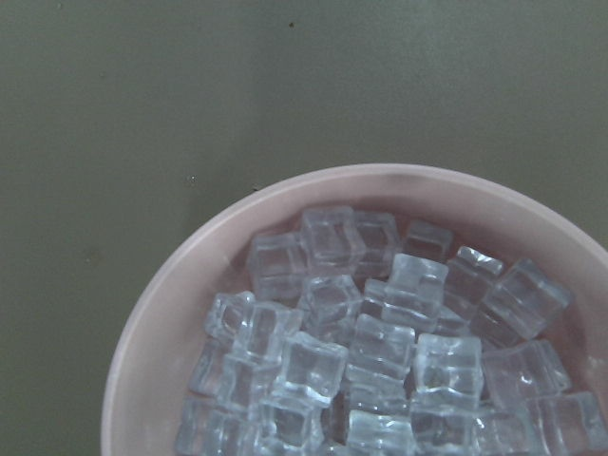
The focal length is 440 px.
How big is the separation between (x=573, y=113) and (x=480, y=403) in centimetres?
15.9

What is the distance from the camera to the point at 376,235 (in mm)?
191

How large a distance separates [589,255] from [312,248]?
0.10 m

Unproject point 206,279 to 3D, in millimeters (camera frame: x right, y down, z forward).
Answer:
(-42, 23, 188)

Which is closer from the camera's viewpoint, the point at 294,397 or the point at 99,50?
the point at 294,397

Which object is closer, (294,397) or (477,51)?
(294,397)

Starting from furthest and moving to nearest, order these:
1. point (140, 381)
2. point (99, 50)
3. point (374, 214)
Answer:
point (99, 50) > point (374, 214) > point (140, 381)

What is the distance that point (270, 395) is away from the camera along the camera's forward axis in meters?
0.18

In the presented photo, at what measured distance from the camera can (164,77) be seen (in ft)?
0.86

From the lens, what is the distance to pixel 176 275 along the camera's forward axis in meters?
0.16

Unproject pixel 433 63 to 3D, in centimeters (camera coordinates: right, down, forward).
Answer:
(7.1, -9.0, 24.1)

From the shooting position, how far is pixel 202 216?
0.26 metres

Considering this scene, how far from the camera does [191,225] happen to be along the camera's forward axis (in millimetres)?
261

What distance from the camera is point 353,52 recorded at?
247mm

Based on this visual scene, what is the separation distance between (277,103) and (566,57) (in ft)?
0.52

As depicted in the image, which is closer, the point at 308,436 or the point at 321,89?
the point at 308,436

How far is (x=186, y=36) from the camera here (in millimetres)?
260

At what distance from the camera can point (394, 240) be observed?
0.19 meters

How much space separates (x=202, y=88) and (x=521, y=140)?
0.18 meters

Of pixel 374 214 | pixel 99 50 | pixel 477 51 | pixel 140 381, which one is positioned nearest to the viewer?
pixel 140 381

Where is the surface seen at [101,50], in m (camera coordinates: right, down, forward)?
(-0.124, -0.107, 0.267)

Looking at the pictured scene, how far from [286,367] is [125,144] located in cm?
16.9

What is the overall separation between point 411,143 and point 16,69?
0.814 ft
